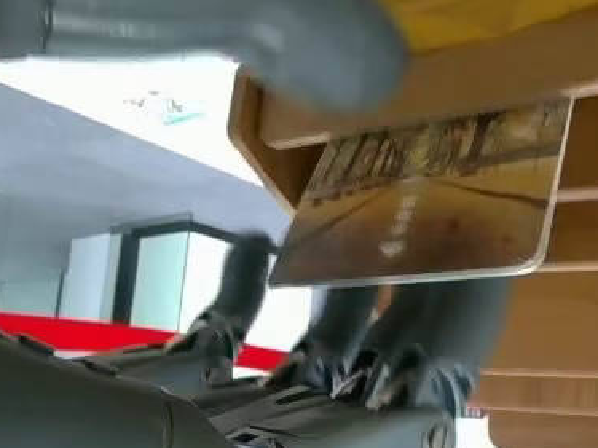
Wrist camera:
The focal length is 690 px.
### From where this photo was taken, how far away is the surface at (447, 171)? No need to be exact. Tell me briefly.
Somewhere near 120 mm.

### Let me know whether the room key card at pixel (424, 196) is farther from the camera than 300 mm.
No

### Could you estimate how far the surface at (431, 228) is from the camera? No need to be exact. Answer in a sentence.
It's roughly 112 mm from the lens.

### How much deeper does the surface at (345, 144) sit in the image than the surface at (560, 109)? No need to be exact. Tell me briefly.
29 mm farther.

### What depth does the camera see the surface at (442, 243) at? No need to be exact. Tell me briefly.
Estimated at 108 mm.

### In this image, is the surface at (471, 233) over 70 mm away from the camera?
Yes

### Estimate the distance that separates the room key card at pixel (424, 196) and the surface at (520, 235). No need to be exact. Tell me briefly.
roughly 23 mm

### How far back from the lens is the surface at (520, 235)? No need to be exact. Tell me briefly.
Estimated at 100 mm.

